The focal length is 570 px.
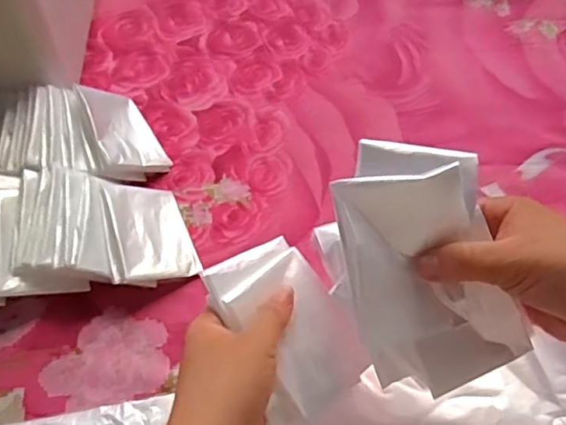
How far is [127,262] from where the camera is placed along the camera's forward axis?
41.6cm

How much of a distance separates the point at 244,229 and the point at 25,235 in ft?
0.540

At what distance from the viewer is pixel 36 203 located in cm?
43.0

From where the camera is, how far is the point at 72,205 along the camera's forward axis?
1.416 ft

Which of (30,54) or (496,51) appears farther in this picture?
(496,51)

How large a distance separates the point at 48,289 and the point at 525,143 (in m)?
0.430

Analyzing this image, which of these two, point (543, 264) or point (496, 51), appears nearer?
point (543, 264)

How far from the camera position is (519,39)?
606mm

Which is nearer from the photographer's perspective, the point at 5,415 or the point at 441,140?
the point at 5,415

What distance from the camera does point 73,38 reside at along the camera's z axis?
0.544 meters

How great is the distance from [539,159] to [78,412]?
0.430 metres

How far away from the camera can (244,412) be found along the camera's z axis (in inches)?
10.85

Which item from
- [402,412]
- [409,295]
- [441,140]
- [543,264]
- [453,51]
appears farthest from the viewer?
[453,51]

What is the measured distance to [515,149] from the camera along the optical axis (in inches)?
20.76

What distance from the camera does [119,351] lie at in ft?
1.335

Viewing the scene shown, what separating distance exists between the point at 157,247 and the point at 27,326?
0.108m

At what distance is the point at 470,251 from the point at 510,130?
0.302 m

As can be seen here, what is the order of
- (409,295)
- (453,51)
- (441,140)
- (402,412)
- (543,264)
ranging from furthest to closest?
(453,51) → (441,140) → (402,412) → (409,295) → (543,264)

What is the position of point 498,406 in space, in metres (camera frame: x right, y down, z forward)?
(0.145, 0.131, 0.384)

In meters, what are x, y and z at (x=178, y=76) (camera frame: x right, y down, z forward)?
(-0.103, -0.134, 0.563)

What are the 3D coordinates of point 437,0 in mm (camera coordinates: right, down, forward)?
(172, -236, 636)

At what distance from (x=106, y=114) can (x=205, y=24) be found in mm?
181

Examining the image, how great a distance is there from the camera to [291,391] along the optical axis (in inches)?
12.66
